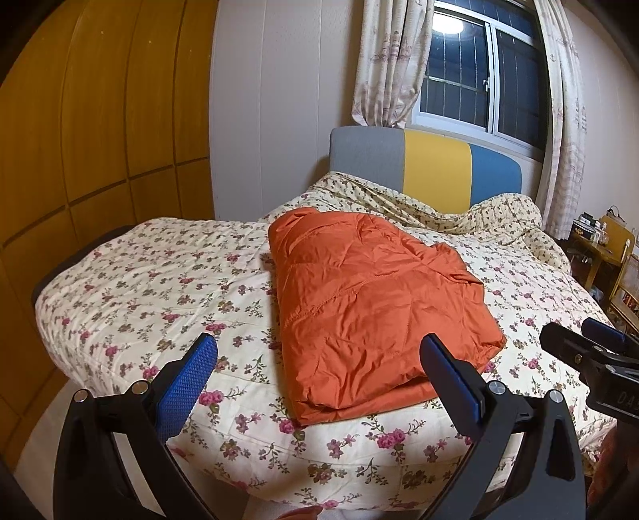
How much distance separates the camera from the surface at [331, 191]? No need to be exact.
1.18 m
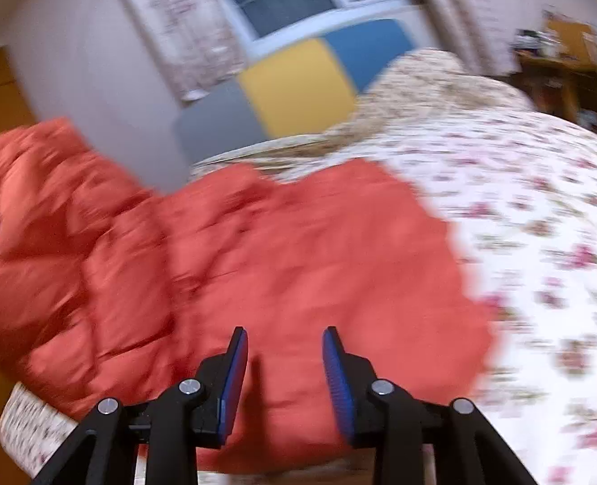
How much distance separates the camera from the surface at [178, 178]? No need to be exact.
1.47 m
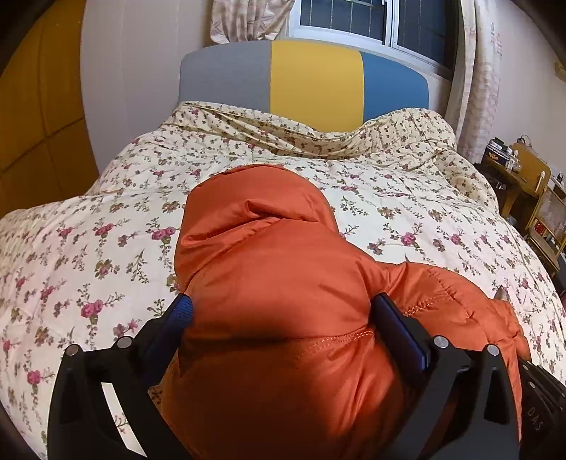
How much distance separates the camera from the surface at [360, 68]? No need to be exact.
0.67 m
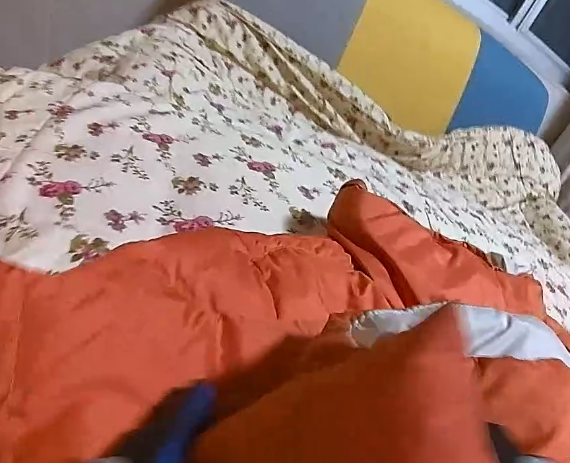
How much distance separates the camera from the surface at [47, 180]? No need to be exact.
0.25 m
